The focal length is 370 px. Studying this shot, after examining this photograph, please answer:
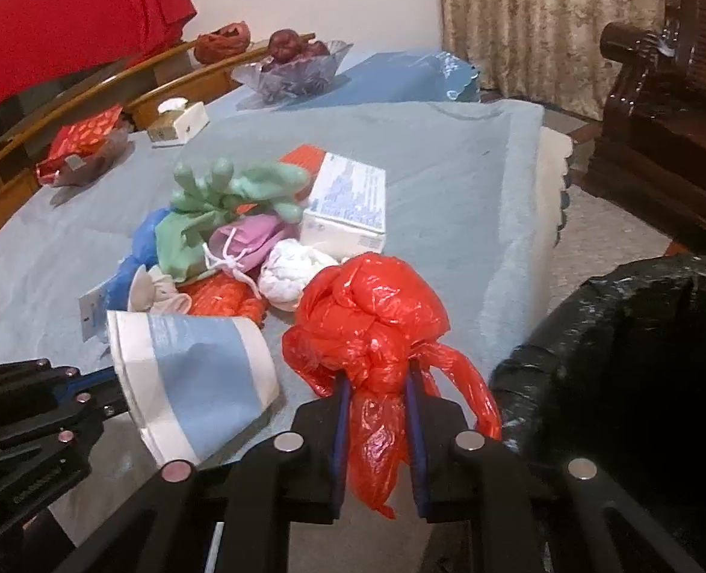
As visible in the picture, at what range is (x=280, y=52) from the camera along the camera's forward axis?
25.08 inches

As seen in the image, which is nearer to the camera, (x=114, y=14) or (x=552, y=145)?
(x=552, y=145)

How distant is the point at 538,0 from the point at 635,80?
3.726 feet

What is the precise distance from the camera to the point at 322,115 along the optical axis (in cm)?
50.0

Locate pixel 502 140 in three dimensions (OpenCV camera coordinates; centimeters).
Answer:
(14.6, -14.4, 32.5)

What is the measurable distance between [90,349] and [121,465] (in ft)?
0.43

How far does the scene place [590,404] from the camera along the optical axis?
7.74 inches

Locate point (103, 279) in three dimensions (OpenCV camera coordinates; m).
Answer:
(-0.275, -0.005, 0.341)

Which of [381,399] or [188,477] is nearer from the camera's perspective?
[188,477]

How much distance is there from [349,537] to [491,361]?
11.2 centimetres

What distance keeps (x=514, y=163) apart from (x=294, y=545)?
1.059 feet

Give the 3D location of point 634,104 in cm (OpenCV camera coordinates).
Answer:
(87.2, -57.1, 80.2)

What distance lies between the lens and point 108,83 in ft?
3.09

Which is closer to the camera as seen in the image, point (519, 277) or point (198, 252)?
point (519, 277)

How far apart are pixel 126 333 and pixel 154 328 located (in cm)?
1.4

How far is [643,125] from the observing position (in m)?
0.79

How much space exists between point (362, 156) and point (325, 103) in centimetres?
30.3

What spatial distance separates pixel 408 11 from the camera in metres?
1.87

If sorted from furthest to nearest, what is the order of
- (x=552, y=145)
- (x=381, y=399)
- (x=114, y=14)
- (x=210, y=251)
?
(x=114, y=14) → (x=552, y=145) → (x=210, y=251) → (x=381, y=399)

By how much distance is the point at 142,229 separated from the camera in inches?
9.50

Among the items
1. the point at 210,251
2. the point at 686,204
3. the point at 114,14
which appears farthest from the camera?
the point at 114,14

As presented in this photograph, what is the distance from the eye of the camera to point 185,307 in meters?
0.22

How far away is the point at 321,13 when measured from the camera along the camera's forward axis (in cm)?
161.3
